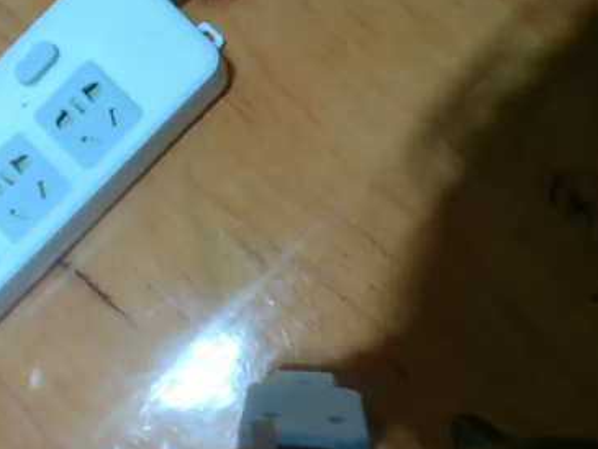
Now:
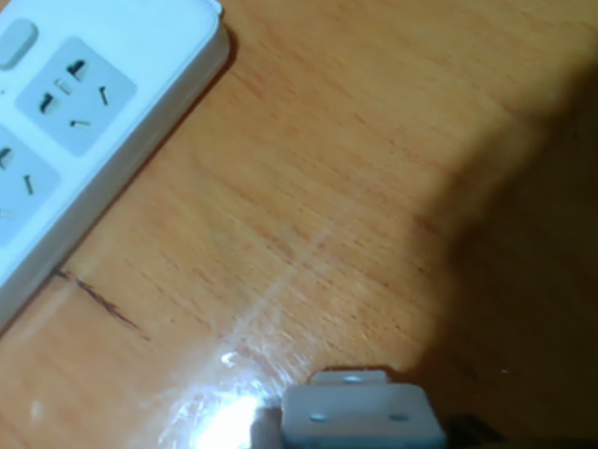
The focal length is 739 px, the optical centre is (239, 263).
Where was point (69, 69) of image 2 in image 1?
[84, 90]
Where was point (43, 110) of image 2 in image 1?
[58, 124]
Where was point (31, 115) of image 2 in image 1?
[48, 128]
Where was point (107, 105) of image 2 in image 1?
[115, 126]
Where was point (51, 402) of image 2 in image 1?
[48, 374]
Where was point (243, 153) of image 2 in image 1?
[230, 171]
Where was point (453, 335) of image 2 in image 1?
[394, 346]
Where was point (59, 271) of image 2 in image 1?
[62, 261]
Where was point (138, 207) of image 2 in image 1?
[135, 211]
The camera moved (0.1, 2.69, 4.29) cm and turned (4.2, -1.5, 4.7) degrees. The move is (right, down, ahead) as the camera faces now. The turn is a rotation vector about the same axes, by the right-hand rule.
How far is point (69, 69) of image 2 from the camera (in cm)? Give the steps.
In image 1: (84, 90)
Lens distortion: small
Without the rotation = (84, 90) rotated by (-4.2, 1.5, -4.7) degrees = (95, 159)
Disparity in y = 159 - 69 = 90 px
Pixels from centre = 159 - 263 = -104 px
Depth = (focal length × move down - pixels from centre × move ahead) / disparity = (739 × 2.69 - (-104) × 4.29) / 90 = (1987.91 - (-446.16)) / 90 = 2434.07 / 90 = 27.0 cm
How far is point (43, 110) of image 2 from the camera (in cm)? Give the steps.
In image 1: (58, 124)
Lens distortion: small
Without the rotation = (58, 124) rotated by (-4.2, 1.5, -4.7) degrees = (72, 194)
Disparity in y = 194 - 110 = 84 px
Pixels from centre = 194 - 263 = -69 px
Depth = (focal length × move down - pixels from centre × move ahead) / disparity = (739 × 2.69 - (-69) × 4.29) / 84 = (1987.91 - (-296.01)) / 84 = 2283.92 / 84 = 27.2 cm
